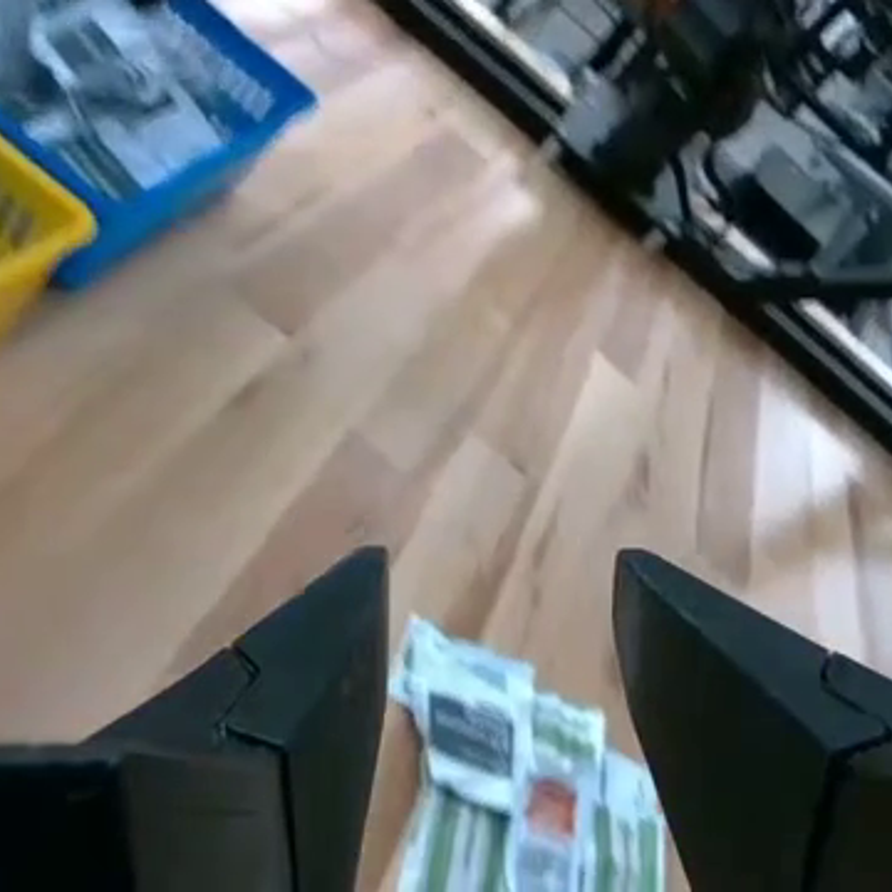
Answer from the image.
To come in line with the gripper, the yellow bin seen at (8, 219) has to travel across the image to the right.
Looking at the blue bin seen at (139, 214), you'd find the gripper off to the right in this shot.
